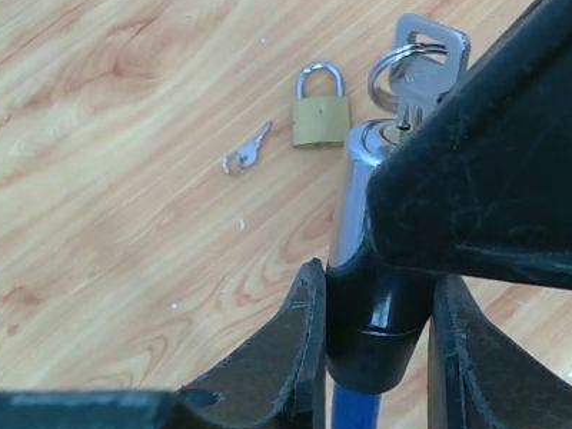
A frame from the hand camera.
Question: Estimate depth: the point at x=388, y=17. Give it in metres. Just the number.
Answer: 0.407

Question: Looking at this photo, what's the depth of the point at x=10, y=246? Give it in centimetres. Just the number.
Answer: 43.0

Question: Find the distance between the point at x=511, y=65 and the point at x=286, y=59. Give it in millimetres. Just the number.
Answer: 368

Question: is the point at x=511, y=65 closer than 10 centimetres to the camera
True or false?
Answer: True

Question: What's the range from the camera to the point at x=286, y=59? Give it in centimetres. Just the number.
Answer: 41.6

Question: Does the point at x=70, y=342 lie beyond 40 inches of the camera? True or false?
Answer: False

